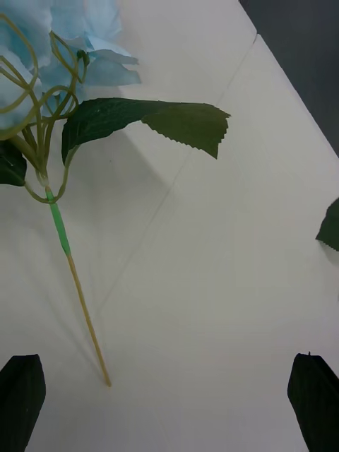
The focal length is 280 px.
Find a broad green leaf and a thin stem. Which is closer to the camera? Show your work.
Broad green leaf: at (13, 167), depth ≈ 13.1 cm
Thin stem: at (58, 220), depth ≈ 19.2 cm
Comparison: 13.1 < 19.2
Closer to the camera: broad green leaf
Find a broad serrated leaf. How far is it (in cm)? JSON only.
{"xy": [328, 231], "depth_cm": 36.4}
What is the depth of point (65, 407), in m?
0.211
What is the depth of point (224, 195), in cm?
27.0
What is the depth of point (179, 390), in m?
0.269
